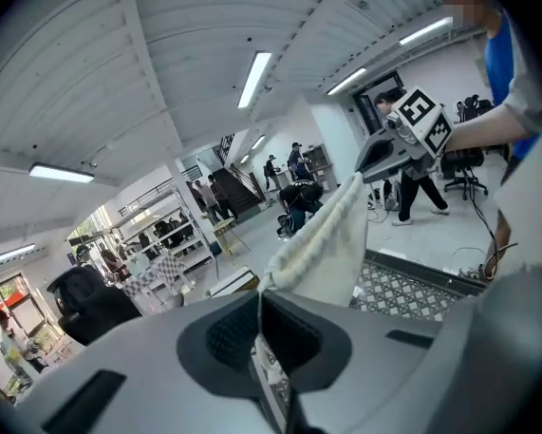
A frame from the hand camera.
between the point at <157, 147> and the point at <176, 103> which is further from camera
point at <157, 147>
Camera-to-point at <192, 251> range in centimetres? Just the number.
361
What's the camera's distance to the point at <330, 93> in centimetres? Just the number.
299
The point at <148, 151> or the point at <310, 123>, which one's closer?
point at <148, 151>
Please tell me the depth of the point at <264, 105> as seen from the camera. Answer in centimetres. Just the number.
320
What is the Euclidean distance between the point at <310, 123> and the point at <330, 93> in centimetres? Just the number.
101
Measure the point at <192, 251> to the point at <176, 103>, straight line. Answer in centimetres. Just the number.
352
